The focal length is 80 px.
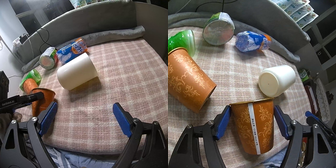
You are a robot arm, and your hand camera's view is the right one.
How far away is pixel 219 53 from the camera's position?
18.5 cm

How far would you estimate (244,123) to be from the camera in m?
0.092

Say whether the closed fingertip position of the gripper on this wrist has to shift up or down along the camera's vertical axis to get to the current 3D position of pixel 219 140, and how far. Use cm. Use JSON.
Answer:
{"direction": "down", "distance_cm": 5.8}

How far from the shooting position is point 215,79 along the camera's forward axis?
0.153 metres

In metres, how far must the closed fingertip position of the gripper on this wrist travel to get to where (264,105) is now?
0.039

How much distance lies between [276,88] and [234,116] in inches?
4.05

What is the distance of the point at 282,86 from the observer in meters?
0.161

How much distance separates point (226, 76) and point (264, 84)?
9.0cm

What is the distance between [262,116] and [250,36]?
19.5cm

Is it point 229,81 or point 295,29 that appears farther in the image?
point 295,29

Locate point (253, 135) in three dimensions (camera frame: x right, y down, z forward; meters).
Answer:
(0.002, 0.065, 0.087)

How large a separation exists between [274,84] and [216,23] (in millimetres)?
191

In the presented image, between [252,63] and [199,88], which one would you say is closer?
[199,88]

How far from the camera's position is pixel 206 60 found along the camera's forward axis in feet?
0.515

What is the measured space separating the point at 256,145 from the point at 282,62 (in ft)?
1.188

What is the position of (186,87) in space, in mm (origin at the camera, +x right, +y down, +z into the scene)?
(-76, 3, 68)

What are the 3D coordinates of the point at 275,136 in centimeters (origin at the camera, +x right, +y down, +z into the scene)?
(5.9, 13.1, 16.2)

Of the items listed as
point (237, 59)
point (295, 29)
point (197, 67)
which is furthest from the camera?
point (295, 29)

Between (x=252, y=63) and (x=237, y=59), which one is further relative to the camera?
(x=252, y=63)

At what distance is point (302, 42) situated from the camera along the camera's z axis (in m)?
0.368

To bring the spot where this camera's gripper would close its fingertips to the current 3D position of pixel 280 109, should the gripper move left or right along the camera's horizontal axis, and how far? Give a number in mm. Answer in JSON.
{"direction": "right", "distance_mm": 38}

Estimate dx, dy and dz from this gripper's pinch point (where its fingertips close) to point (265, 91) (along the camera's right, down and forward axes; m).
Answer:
(0.032, -0.020, 0.059)

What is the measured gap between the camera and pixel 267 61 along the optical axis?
0.287 meters

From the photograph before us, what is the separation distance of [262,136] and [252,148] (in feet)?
0.090

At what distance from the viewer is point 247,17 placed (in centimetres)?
23.2

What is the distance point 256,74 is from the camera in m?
0.225

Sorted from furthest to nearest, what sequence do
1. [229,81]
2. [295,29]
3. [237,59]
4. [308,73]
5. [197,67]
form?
1. [308,73]
2. [295,29]
3. [237,59]
4. [229,81]
5. [197,67]
